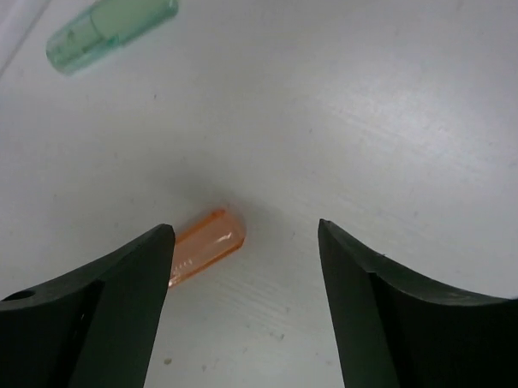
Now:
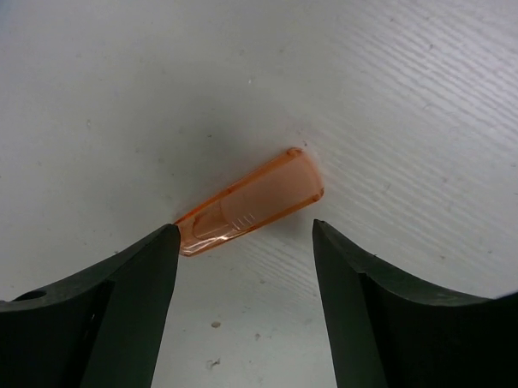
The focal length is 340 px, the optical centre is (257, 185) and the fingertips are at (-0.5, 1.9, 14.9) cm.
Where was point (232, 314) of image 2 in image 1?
[181, 350]
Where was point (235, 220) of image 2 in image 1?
[176, 268]
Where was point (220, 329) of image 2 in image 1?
[172, 365]
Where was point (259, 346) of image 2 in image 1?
[209, 376]
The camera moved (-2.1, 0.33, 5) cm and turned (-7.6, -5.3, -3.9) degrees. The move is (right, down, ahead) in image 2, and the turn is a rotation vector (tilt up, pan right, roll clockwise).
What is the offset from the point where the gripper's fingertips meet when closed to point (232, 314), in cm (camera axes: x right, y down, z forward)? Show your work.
Match in image 1: (181, 350)
Lens distortion: small
Corrected for the turn = (181, 350) rotated by (7.6, 5.3, 3.9) degrees = (208, 291)
Disparity in x = 208 - 232 = -24 px
Pixels from centre = 208 - 257 = -49 px
Depth = (focal length * move right - pixels from centre * move ahead) / disparity = (340 * (-2.1) - (-49) * 5) / (-24) = (-714 - (-245)) / (-24) = -469 / (-24) = 19.5 cm
Right of the camera = (x - centre x) * depth / focal length = (232 - 257) * 19.5 / 340 = -1.4 cm
Down from the camera = (y - centre y) * depth / focal length = (314 - 185) * 19.5 / 340 = 7.4 cm
Offset = (right, down, depth) - fingertips = (-1.4, 7.4, 19.5) - (-0.5, 1.9, 14.9) = (-0.9, 5.5, 4.6) cm
Between the fingers? no
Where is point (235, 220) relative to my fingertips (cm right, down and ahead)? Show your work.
Match in image 1: (176, 268)
Lens distortion: small
Corrected for the turn = (176, 268) rotated by (7.6, 5.3, 3.9) degrees = (206, 216)
Disparity in x = 206 - 235 = -29 px
Pixels from centre = 206 - 257 = -51 px
Depth = (focal length * move right - pixels from centre * move ahead) / disparity = (340 * (-2.1) - (-51) * 5) / (-29) = (-714 - (-255)) / (-29) = -459 / (-29) = 15.8 cm
Right of the camera = (x - centre x) * depth / focal length = (235 - 257) * 15.8 / 340 = -1.0 cm
Down from the camera = (y - centre y) * depth / focal length = (220 - 185) * 15.8 / 340 = 1.6 cm
Offset = (right, down, depth) - fingertips = (-1.0, 1.6, 15.8) - (-0.5, 1.9, 14.9) = (-0.5, -0.3, 0.9) cm
Between the fingers? maybe
